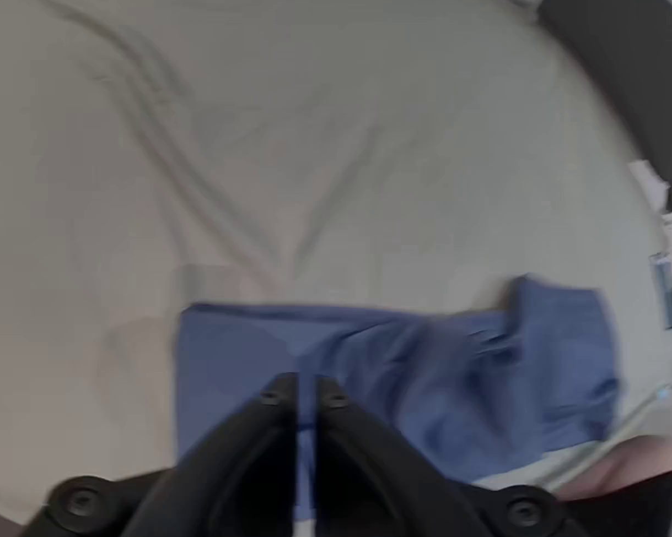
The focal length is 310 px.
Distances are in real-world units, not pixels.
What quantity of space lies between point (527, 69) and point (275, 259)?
686mm

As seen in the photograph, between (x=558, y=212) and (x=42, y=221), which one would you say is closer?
(x=42, y=221)

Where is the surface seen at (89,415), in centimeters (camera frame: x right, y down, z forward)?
(-17.0, 11.0, 16.1)

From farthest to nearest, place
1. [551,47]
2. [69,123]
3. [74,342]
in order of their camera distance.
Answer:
[551,47] → [69,123] → [74,342]

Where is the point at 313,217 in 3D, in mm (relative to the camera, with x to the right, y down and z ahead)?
(-18, -41, 254)

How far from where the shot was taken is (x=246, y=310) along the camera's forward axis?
216 millimetres

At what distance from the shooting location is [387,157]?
11.72 inches

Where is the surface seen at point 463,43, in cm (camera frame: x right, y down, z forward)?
(25.1, -41.5, 45.9)

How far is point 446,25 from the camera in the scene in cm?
47.3

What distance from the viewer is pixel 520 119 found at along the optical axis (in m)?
0.41

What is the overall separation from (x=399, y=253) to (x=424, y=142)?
0.14m

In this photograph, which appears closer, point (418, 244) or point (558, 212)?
point (418, 244)

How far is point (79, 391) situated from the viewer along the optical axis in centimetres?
16.4

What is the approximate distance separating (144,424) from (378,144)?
0.32 meters

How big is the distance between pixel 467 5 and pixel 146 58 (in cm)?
78.9

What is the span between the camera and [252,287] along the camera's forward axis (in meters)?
0.22

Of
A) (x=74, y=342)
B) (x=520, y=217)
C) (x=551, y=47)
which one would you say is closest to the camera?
(x=74, y=342)

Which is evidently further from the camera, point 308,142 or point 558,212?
point 558,212

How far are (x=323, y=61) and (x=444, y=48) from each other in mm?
252

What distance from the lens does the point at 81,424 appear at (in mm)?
157

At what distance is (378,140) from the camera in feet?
0.99

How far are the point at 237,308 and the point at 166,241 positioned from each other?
0.250 ft

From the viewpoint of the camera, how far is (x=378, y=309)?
24.3 cm
